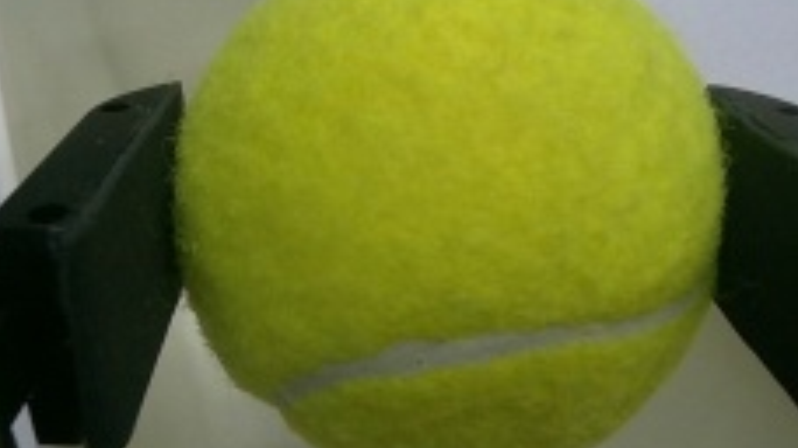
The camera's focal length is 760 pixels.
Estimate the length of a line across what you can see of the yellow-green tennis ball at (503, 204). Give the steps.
Actual size: about 6.5 cm
Opposite edges: (180, 204), (722, 204)
Size in the image = 722 - 180 = 542 px
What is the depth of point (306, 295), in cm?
8.1
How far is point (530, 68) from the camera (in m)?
0.08
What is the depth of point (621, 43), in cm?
8.3
